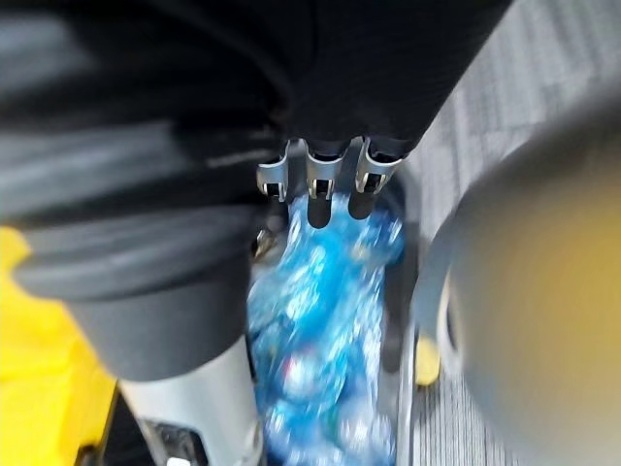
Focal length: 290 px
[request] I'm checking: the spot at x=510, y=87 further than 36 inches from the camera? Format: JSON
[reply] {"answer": false}
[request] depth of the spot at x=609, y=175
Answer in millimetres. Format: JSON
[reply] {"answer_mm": 81}
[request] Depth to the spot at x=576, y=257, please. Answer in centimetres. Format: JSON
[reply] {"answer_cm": 8.7}
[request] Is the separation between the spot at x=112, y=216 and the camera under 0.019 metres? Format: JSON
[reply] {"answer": false}
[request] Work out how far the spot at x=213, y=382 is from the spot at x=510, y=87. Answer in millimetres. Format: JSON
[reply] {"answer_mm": 772}
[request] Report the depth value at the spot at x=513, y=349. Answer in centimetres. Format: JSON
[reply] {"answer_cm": 10.7}
